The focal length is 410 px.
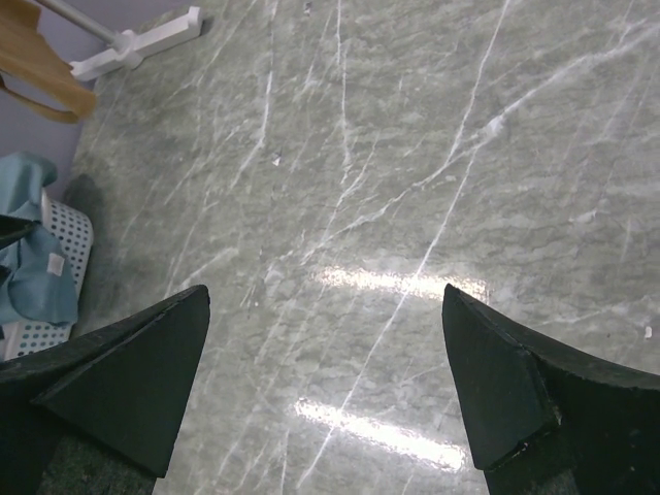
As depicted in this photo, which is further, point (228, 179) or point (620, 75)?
point (228, 179)

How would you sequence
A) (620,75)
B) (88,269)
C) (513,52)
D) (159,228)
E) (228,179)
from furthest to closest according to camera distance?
(88,269), (159,228), (228,179), (513,52), (620,75)

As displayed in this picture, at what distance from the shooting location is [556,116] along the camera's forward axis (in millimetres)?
309

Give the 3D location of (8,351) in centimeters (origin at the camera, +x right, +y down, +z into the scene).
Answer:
(-42.4, 13.6, 51.6)

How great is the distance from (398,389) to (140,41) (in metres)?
0.655

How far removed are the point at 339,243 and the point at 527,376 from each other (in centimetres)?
31.0

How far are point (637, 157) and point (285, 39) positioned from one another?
399 mm

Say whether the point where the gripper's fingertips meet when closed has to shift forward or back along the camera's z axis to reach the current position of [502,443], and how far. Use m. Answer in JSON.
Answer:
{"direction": "back", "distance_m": 0.057}

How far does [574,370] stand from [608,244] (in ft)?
0.806

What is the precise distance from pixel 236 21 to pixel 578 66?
44.6 centimetres

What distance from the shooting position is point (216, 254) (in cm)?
47.4

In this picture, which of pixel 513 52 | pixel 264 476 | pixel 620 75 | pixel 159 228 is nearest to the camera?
pixel 620 75

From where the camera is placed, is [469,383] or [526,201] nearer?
[469,383]

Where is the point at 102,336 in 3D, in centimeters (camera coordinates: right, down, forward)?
(-5.5, 2.1, 9.4)

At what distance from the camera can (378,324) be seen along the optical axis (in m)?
0.347

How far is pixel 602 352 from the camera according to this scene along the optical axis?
26.1cm

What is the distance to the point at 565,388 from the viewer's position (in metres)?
0.067

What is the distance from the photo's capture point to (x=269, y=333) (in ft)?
1.334

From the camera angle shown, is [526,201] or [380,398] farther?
[380,398]

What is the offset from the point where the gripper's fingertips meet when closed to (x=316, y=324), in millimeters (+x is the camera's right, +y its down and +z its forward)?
(-15, 55, 231)

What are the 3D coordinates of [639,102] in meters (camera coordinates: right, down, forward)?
(0.212, -0.101, 0.281)

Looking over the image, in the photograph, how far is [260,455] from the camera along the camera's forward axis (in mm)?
380

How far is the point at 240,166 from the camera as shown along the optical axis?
0.485 m

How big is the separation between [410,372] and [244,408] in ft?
0.593

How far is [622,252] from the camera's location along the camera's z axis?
26.7cm

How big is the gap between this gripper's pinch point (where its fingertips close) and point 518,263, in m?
0.205

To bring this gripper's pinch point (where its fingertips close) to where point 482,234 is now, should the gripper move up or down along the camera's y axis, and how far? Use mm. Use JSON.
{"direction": "up", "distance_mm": 27}
